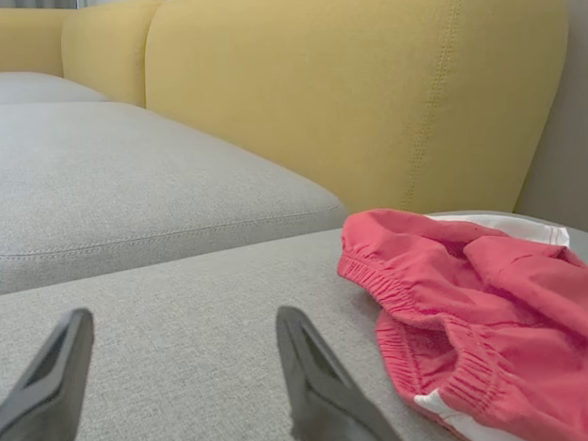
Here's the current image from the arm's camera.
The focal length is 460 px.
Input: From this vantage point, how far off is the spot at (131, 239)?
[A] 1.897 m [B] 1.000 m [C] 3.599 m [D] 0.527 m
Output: [D]
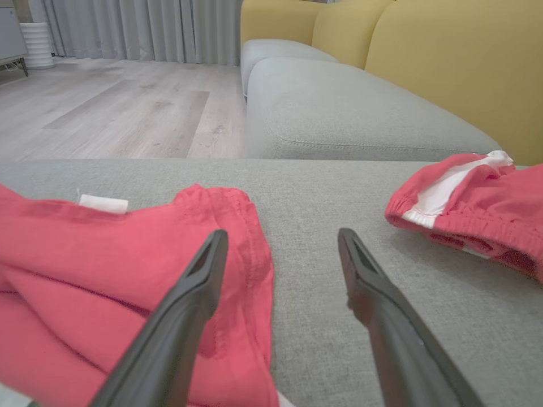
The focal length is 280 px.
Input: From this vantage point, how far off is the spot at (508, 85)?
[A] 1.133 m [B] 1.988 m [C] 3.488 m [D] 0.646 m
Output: [D]
